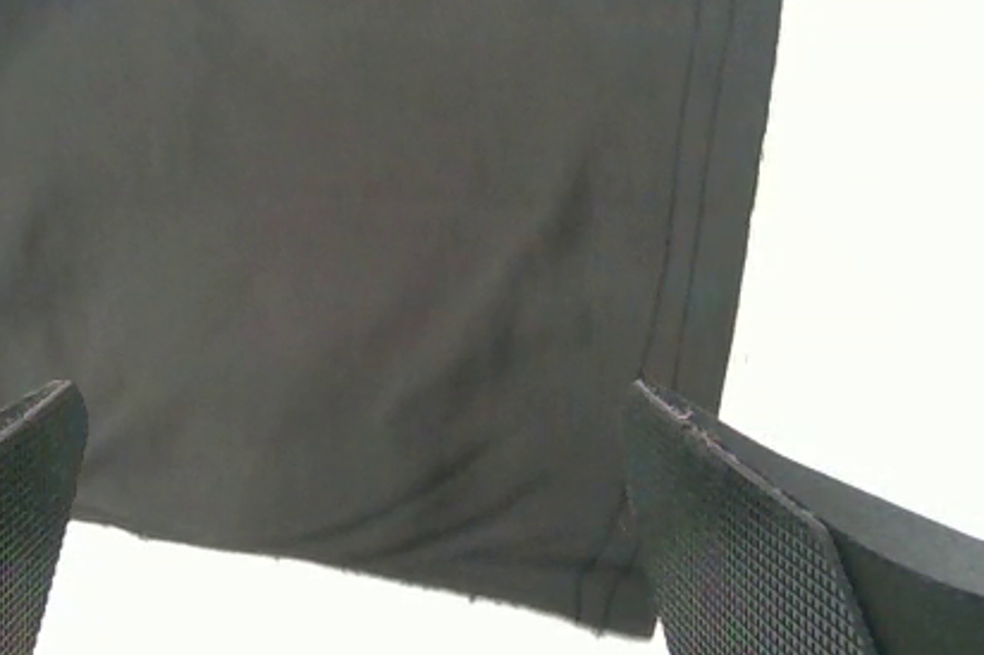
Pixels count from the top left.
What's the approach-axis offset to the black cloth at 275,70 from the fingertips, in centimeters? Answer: 12 cm
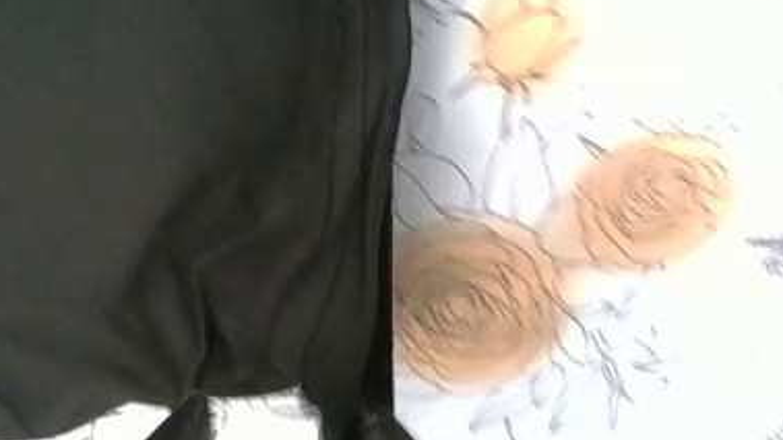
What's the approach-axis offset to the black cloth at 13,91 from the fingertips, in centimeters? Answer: 6 cm
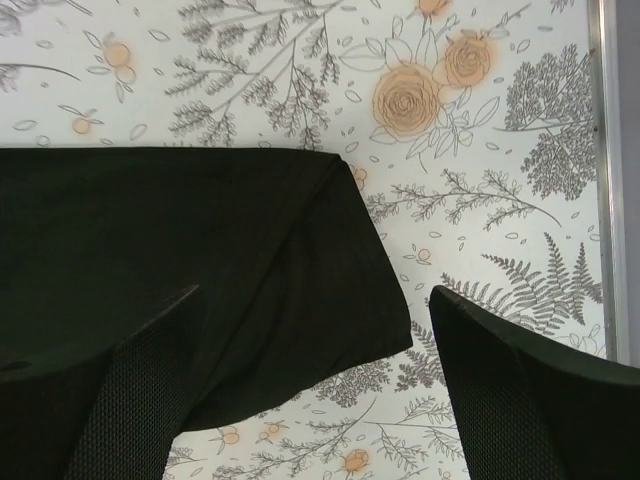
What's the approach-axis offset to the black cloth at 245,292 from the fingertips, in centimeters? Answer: 5 cm
